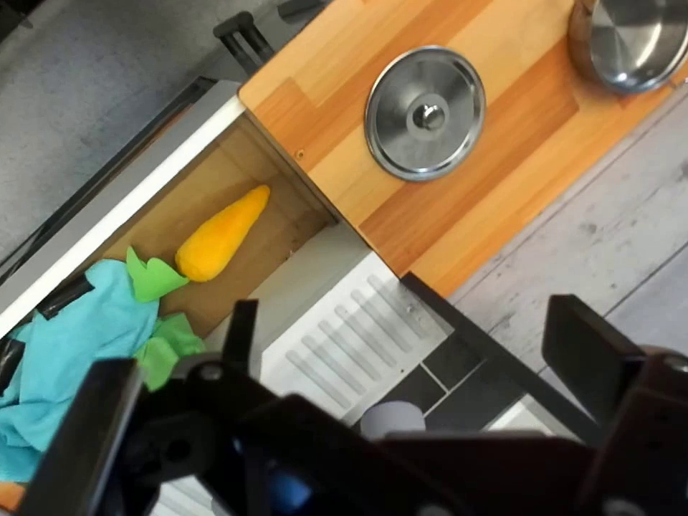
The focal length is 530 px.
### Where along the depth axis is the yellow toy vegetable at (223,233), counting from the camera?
444 mm.

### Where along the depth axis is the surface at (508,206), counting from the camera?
460 mm.

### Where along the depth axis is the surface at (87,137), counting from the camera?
856 mm.

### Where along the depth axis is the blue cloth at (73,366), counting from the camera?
423 mm.

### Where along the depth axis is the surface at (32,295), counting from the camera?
361 mm.

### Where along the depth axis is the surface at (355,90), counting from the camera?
383 mm.

